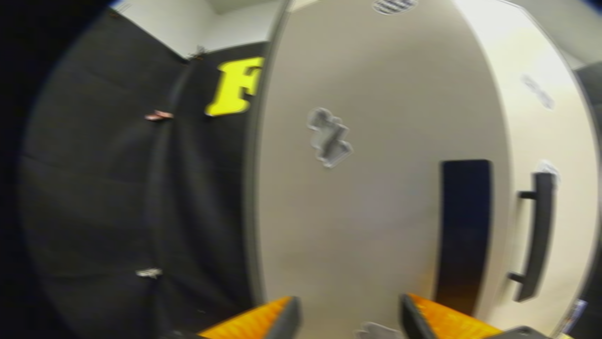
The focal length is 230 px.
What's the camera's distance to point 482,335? 0.047 m
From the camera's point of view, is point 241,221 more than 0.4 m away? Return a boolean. True
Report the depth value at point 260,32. 0.926 m
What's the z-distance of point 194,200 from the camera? 0.804 m
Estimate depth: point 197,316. 0.715 m
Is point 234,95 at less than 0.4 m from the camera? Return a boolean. False
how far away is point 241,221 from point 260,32 1.002 m
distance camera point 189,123 0.869 m
